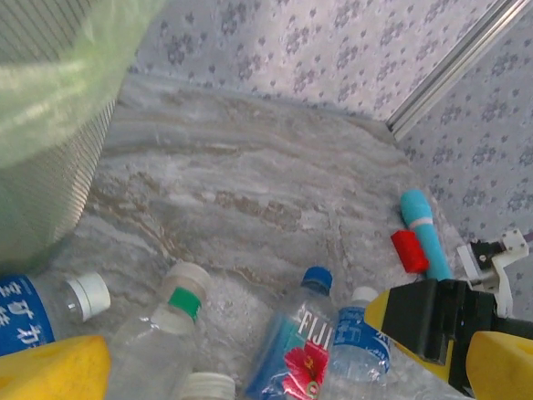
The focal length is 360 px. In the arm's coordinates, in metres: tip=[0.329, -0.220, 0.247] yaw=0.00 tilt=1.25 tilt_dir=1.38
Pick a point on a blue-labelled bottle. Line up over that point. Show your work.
Blue-labelled bottle: at (287, 376)
Going straight down, the gripper lands: below the picture
Offset right in the picture ≈ 0.100 m
Offset up in the picture ≈ 0.063 m
Picture right, in the arm's axes = (cos(yaw), sin(yaw)) = (cos(0.00), sin(0.00)) = (1.000, 0.000)
Picture up, in the arm's axes = (-sin(yaw), cos(yaw)) = (0.000, 1.000)
Move = offset right × picture right + offset up × picture up = 0.100 × (1.000, 0.000) + 0.063 × (0.000, 1.000) = (0.100, 0.063) m
New position = tip + move = (0.329, -0.220) + (0.100, 0.063) = (0.429, -0.157) m
Distance to move = √(0.100² + 0.063²) = 0.118 m
Already lined up (within 0.02 m)? 0.118 ≥ 0.02, so no
